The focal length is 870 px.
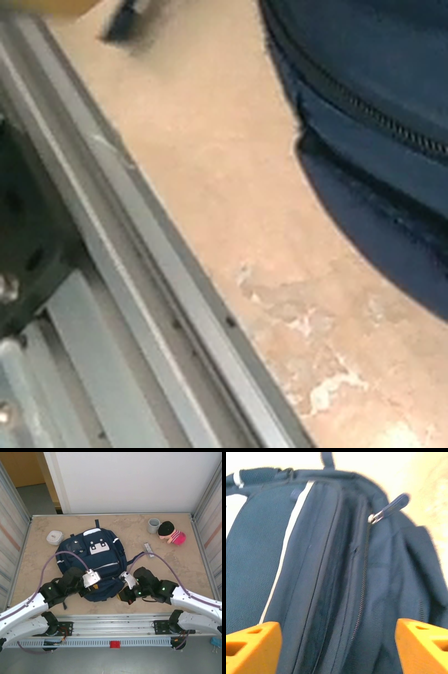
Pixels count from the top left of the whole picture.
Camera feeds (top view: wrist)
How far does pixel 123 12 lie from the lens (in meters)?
0.383

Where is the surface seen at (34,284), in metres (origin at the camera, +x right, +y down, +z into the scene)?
(-0.074, 0.025, 0.356)

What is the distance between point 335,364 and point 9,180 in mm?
187

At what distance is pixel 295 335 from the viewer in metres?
0.274

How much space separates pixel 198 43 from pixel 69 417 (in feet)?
0.501

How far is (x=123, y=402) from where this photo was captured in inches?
12.49

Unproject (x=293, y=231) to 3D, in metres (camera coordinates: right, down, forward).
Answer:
(0.023, 0.003, 0.288)

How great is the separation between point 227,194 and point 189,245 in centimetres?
2.3

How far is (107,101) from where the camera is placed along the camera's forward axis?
0.379 metres

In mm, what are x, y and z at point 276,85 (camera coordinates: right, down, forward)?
(19, -48, 314)

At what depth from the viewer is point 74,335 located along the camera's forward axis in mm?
347

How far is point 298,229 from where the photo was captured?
287 millimetres

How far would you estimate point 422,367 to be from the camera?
239 millimetres

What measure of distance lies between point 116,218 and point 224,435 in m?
0.110

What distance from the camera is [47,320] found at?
1.209ft

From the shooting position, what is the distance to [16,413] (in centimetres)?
35.3
